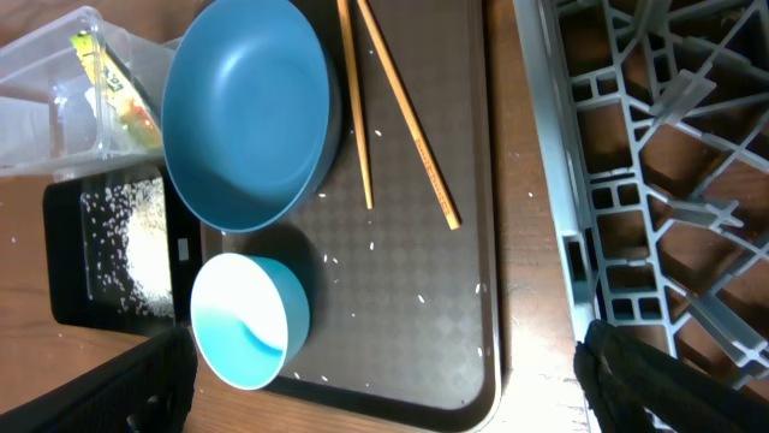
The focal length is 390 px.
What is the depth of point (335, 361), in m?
0.346
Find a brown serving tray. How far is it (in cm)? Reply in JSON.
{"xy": [469, 302], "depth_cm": 28.6}
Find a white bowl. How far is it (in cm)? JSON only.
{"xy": [246, 325], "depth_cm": 39.5}
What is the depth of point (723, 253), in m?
0.216
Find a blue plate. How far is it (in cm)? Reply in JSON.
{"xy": [246, 114], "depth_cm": 37.9}
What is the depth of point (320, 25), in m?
0.337
